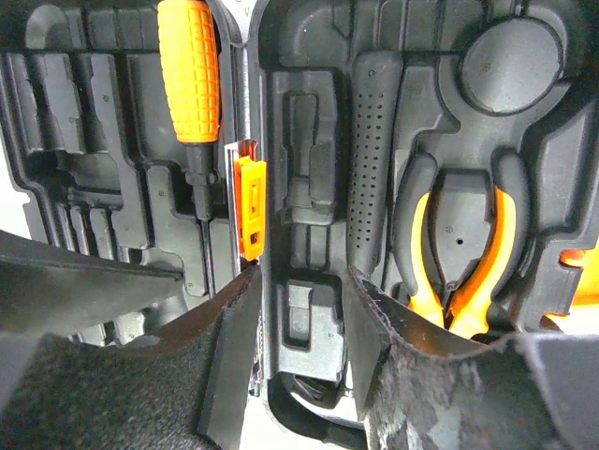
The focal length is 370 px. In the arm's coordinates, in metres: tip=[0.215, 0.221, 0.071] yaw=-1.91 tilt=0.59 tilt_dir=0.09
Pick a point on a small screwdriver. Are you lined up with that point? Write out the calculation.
Small screwdriver: pixel (185, 25)
Spot straight below the gripper: (330, 228)
Error right in the picture ≈ -0.060 m
Error up in the picture ≈ 0.099 m
Picture right, in the arm's axes = (cos(yaw), sin(yaw)) = (cos(-1.91), sin(-1.91)) = (-0.333, -0.943)
Picture up, in the arm's axes = (-sin(yaw), cos(yaw)) = (0.943, -0.333)
Move = error right × picture right + error up × picture up = -0.060 × (-0.333, -0.943) + 0.099 × (0.943, -0.333) = (0.113, 0.024) m
Goal = tip + move = (0.215, 0.221) + (0.113, 0.024) = (0.328, 0.245) m
Distance to move = √(0.113² + 0.024²) = 0.116 m
Lined up (within 0.02 m)? 0.116 ≥ 0.02, so no
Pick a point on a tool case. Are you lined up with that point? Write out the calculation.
Tool case: pixel (346, 88)
Spot straight below the gripper: (330, 228)
Error right in the picture ≈ 0.008 m
Error up in the picture ≈ 0.072 m
Picture right, in the arm's axes = (cos(yaw), sin(yaw)) = (cos(-1.91), sin(-1.91)) = (-0.333, -0.943)
Picture up, in the arm's axes = (-sin(yaw), cos(yaw)) = (0.943, -0.333)
Move = error right × picture right + error up × picture up = 0.008 × (-0.333, -0.943) + 0.072 × (0.943, -0.333) = (0.065, -0.032) m
Goal = tip + move = (0.215, 0.221) + (0.065, -0.032) = (0.280, 0.189) m
Distance to move = √(0.065² + (-0.032)²) = 0.072 m
Lined up (within 0.02 m)? 0.072 ≥ 0.02, so no
